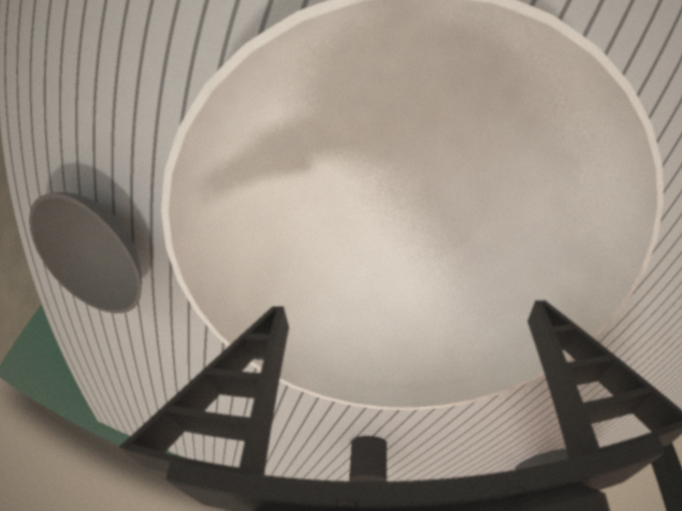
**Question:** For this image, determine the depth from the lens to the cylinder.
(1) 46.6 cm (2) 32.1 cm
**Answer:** 2

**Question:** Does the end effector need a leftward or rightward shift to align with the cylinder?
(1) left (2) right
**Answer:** 1

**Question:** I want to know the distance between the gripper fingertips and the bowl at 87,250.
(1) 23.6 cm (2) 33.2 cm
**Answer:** 1

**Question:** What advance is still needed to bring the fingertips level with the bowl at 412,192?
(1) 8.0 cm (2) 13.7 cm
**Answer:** 1

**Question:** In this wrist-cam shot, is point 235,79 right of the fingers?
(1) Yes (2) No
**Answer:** 2

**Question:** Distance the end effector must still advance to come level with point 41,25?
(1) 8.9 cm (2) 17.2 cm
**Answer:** 1

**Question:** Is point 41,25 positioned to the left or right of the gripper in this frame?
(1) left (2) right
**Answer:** 1

